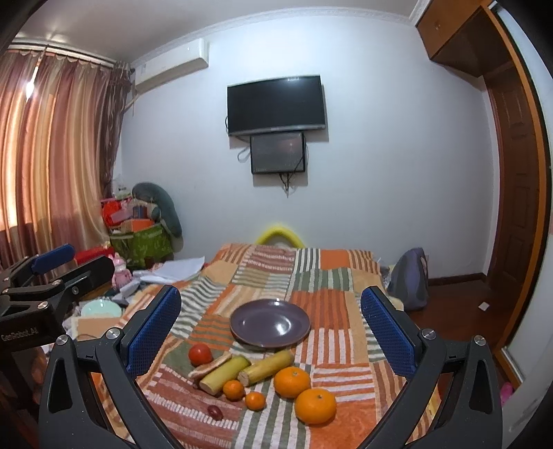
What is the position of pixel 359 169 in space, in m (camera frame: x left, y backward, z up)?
(-0.655, -1.426, 0.439)

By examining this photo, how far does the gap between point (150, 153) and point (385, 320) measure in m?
2.210

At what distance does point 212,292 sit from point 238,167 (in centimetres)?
118.7

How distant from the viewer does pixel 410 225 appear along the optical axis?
56.14 inches

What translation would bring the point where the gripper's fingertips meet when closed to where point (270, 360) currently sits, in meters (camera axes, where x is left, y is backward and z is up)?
(0.001, -0.215, -0.208)

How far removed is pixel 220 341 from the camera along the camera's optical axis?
1.407 feet

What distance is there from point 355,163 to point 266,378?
147.2 centimetres

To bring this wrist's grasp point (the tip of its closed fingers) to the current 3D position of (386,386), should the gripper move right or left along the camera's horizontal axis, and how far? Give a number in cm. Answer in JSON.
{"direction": "right", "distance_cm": 21.0}

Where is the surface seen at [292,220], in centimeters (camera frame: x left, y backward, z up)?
(-17.1, -162.4, 6.5)

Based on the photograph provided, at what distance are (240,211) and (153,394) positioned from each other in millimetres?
1508

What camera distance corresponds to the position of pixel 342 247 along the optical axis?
1.590m

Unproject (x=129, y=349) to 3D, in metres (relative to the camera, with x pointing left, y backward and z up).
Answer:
(0.056, -0.062, -0.048)

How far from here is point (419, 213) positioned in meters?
1.390

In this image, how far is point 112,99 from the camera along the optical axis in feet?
4.778

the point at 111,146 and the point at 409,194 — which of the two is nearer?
the point at 409,194

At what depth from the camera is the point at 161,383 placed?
0.282 m

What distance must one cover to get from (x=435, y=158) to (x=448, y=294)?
45.22 inches

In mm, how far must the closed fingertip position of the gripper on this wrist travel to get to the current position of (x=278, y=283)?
614

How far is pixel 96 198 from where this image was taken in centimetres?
145.9

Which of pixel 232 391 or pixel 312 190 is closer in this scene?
pixel 232 391

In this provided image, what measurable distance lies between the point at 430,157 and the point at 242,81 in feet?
5.326

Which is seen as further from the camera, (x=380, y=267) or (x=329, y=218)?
(x=329, y=218)

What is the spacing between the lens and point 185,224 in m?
1.827

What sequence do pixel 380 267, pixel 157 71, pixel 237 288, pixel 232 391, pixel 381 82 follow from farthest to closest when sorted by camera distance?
1. pixel 157 71
2. pixel 381 82
3. pixel 380 267
4. pixel 237 288
5. pixel 232 391

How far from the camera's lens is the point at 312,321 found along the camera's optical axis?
0.501m

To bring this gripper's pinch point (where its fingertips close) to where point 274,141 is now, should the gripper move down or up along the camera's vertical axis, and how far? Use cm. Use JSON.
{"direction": "up", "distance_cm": 65.9}

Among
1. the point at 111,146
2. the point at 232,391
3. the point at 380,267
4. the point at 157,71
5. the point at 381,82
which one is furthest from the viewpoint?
the point at 111,146
